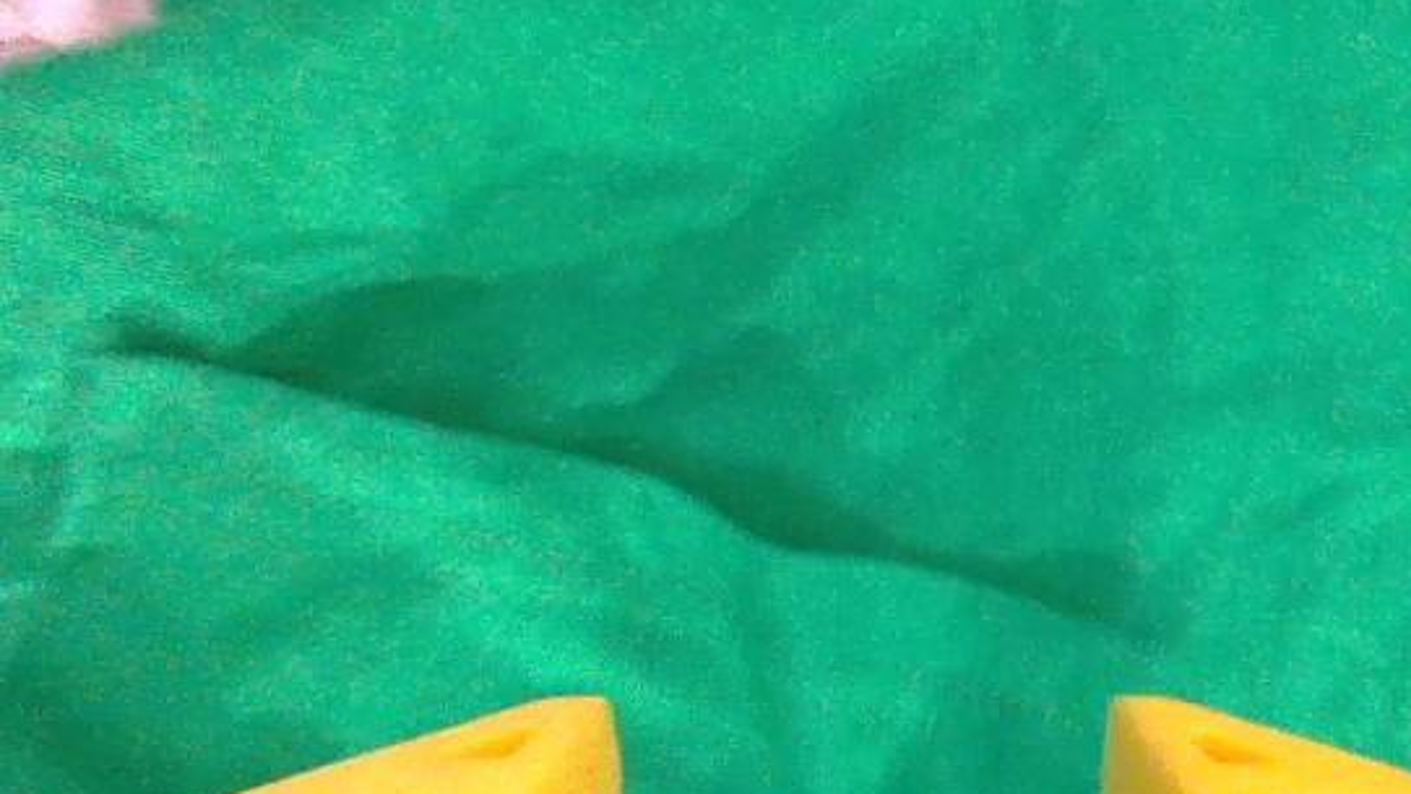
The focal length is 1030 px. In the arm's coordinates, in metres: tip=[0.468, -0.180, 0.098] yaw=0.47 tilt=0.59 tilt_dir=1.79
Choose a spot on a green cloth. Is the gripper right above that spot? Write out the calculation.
Green cloth: pixel (860, 259)
Spot straight below the gripper: (791, 654)
Error right in the image ~ 0.011 m
Error up in the image ~ 0.061 m
Image right, in the arm's axes = (cos(yaw), sin(yaw)) = (cos(0.47), sin(0.47)) = (0.892, 0.453)
Image up, in the arm's axes = (-sin(yaw), cos(yaw)) = (-0.453, 0.892)
Move = error right * image right + error up * image up = 0.011 * (0.892, 0.453) + 0.061 * (-0.453, 0.892) = (-0.018, 0.059) m
New position = tip + move = (0.468, -0.180) + (-0.018, 0.059) = (0.450, -0.121) m
Distance to move = sqrt((-0.018)**2 + 0.059**2) = 0.062 m
Lined up (within 0.02 m)? 0.062 >= 0.02, so no
